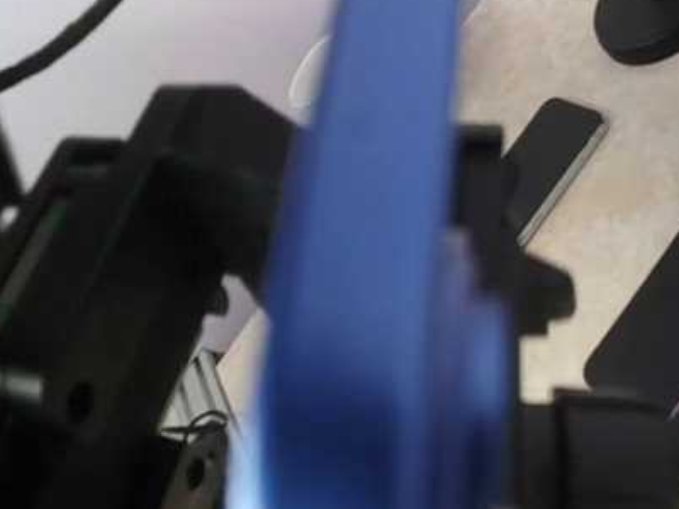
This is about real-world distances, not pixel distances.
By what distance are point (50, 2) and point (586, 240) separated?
482 millimetres

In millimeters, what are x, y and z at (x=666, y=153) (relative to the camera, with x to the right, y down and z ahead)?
(196, -60, 496)

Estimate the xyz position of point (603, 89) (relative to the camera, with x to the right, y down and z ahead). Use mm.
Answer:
(181, -114, 572)

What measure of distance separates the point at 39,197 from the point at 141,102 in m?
0.620

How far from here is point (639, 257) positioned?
47.5cm

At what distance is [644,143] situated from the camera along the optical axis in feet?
1.689

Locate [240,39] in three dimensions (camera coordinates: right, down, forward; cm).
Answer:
(-9.0, -19.3, 76.7)

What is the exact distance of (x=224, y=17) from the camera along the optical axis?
0.755 metres

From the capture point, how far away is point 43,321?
0.464ft

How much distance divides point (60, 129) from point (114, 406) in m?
0.640

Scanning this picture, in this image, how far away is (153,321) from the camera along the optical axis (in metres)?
0.162

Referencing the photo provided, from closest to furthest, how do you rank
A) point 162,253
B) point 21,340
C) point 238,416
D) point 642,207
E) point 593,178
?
point 21,340 < point 162,253 < point 642,207 < point 593,178 < point 238,416

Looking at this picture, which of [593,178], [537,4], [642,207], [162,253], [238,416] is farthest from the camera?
[238,416]

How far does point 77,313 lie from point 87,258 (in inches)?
0.41

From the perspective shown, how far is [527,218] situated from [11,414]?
1.507 feet

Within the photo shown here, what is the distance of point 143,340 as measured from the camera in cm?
15.9

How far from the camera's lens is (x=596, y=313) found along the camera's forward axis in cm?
48.0

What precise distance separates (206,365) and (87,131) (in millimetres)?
256

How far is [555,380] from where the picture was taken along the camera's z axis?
481mm

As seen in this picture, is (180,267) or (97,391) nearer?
(97,391)

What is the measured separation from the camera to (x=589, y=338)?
477mm

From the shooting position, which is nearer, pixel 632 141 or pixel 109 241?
pixel 109 241

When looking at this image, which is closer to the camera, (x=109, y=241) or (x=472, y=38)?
(x=109, y=241)
